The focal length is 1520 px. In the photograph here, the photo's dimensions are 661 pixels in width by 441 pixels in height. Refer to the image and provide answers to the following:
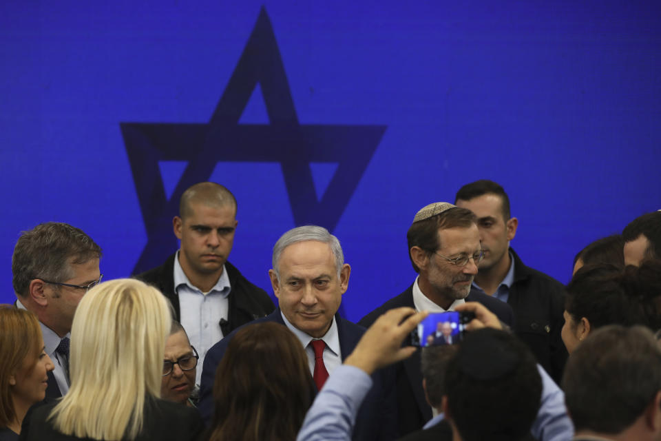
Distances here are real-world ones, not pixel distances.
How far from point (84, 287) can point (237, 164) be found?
3736mm

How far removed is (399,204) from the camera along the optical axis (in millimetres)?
9922

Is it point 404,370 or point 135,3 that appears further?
point 135,3

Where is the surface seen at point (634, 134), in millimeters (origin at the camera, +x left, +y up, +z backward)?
(-1992, 566, -9945)

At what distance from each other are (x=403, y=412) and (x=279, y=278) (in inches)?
30.8

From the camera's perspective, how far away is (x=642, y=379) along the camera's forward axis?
10.7ft

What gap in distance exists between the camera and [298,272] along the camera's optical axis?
19.2 ft

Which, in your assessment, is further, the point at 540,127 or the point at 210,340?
the point at 540,127

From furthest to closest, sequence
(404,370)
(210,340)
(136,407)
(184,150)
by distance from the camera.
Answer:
(184,150), (210,340), (404,370), (136,407)

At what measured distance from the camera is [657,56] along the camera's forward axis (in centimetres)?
994

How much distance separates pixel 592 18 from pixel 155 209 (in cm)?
309

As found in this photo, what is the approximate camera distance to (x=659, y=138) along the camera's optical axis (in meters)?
9.95

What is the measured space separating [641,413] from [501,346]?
333 mm

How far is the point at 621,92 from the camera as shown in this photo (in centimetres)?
995

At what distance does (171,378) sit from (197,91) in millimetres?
3908

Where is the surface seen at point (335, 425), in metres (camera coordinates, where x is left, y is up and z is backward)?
(-0.01, -0.47, -3.49)

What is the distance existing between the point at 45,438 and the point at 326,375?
184cm

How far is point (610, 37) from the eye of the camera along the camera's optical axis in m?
9.89

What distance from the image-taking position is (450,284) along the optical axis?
6492mm

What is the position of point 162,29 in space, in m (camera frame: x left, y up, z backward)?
(1.08, 1.23, -9.78)

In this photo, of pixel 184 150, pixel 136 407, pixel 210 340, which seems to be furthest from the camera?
pixel 184 150

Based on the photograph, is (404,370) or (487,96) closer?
(404,370)

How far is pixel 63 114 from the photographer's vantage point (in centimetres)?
975
